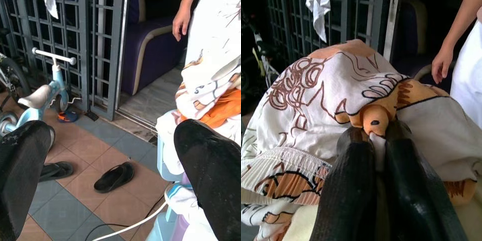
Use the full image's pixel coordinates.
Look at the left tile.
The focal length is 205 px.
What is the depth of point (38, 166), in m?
0.09
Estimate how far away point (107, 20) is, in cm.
112.0
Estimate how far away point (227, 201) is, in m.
0.07
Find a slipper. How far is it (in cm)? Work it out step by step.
Position in the image: (114, 176)
Opposite edges: (94, 188), (134, 167)
Apparent size = sqrt((134 - 94)**2 + (188 - 167)**2) = 45 px
Real size ~ 23.1 cm
Depth = focal length * real size / apparent size = 205 * 23.1 / 45 = 105.2 cm
